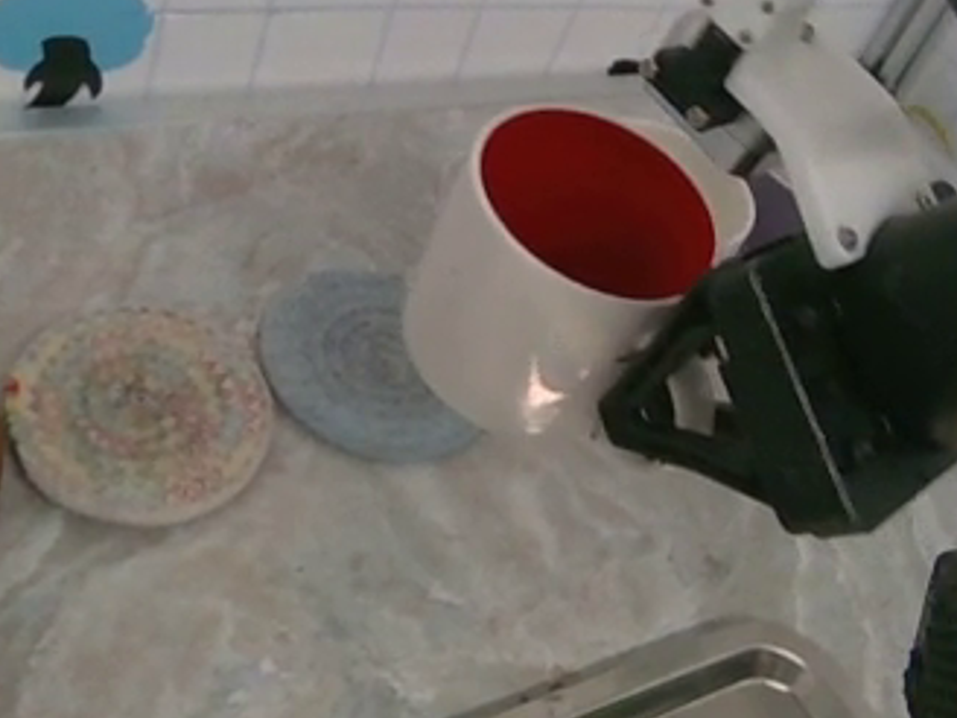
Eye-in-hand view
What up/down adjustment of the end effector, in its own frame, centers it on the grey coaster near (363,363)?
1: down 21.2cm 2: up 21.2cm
1
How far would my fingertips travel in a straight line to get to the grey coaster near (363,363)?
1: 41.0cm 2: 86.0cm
1
